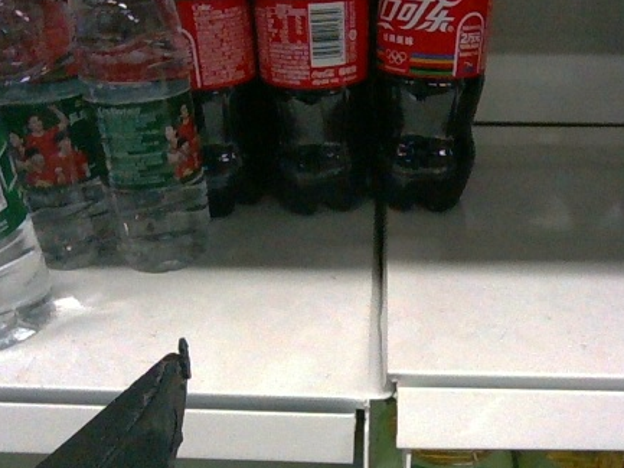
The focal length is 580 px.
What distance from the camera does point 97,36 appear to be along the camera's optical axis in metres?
0.32

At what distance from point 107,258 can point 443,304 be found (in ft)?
0.76

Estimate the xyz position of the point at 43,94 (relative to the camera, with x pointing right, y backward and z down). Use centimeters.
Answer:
(-15.3, -34.5, -8.1)

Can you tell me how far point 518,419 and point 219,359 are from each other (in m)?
0.16

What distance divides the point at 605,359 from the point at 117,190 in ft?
0.97

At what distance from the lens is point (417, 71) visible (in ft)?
1.23

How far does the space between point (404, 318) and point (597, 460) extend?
0.18 meters

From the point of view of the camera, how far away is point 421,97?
38.7 centimetres

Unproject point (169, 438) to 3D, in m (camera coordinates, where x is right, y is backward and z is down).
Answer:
(-0.023, -0.094, 0.033)

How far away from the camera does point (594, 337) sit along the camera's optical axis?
0.30m

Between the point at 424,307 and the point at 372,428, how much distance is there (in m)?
0.08

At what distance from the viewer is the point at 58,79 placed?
0.35 m

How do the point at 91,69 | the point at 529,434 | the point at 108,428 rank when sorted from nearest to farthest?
the point at 108,428 < the point at 529,434 < the point at 91,69

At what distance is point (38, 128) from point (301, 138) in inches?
6.56

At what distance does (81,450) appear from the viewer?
0.08m

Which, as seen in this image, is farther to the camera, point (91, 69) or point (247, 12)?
point (247, 12)

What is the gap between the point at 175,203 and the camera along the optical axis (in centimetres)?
37.4

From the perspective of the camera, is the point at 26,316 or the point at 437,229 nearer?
the point at 26,316

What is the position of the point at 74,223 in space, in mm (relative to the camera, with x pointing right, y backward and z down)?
(-153, -387, -6)

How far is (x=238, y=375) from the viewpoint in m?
0.31

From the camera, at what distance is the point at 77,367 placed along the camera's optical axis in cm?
31.9

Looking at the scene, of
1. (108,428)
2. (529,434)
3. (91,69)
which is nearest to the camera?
(108,428)

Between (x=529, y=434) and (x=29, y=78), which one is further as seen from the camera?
(x=29, y=78)
